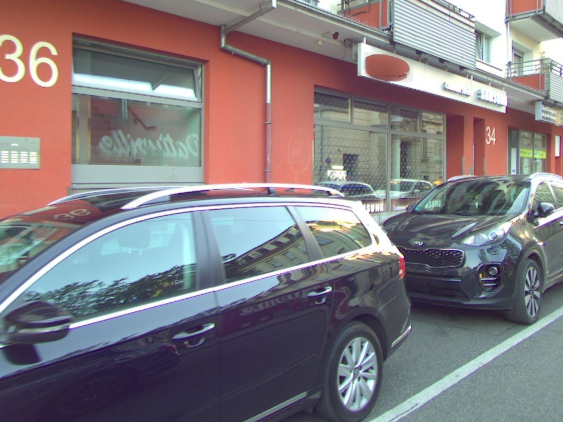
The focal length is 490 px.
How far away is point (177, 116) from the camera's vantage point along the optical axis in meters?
8.86

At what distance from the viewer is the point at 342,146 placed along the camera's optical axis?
38.7 metres

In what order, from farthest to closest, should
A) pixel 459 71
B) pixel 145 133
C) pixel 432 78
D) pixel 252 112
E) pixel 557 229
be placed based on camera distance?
pixel 459 71
pixel 432 78
pixel 145 133
pixel 252 112
pixel 557 229

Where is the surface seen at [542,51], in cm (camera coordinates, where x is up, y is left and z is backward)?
(626, -1054, -2060)

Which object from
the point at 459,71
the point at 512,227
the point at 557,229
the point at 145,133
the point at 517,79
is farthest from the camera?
the point at 517,79

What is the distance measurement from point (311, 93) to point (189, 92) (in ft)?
9.36

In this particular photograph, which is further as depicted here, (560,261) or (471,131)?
(471,131)

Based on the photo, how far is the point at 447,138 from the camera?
1589 cm

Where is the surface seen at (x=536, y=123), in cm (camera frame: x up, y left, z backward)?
(339, -1005, -2033)

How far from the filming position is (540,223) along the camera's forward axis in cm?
611

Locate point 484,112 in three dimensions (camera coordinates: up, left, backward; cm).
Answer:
(313, -657, -1657)

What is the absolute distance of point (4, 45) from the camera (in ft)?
19.0

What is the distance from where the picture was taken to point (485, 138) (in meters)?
17.0

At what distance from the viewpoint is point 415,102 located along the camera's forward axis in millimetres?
13286

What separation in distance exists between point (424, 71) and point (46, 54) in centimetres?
795

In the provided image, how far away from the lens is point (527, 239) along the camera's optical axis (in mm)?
5578

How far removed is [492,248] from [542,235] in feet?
2.91

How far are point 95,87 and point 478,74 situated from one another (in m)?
10.6

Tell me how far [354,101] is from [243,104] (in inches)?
142

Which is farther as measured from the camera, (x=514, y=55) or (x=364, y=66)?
(x=514, y=55)

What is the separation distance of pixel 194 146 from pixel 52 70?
9.33ft

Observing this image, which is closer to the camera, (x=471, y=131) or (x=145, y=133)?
(x=145, y=133)

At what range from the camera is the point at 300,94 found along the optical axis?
9874 mm
